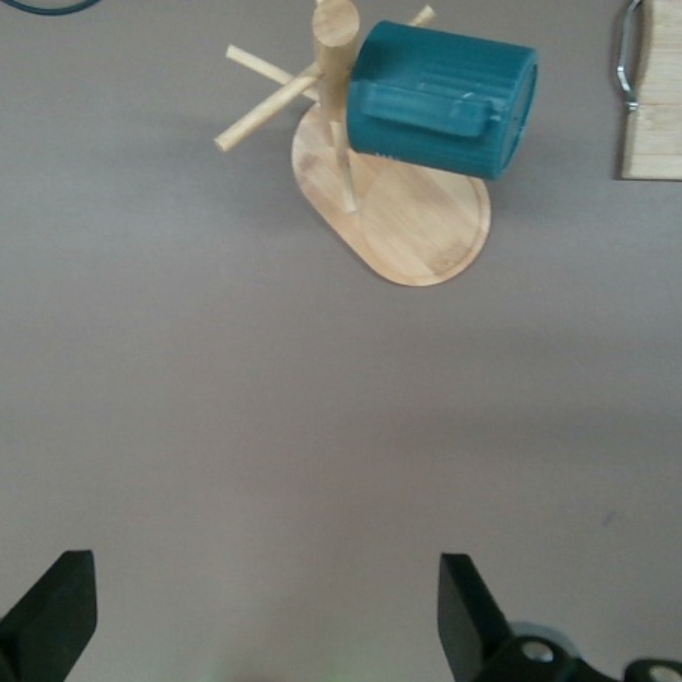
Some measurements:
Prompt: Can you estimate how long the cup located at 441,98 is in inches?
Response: 4.5in

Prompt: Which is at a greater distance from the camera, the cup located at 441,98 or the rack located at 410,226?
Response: the rack

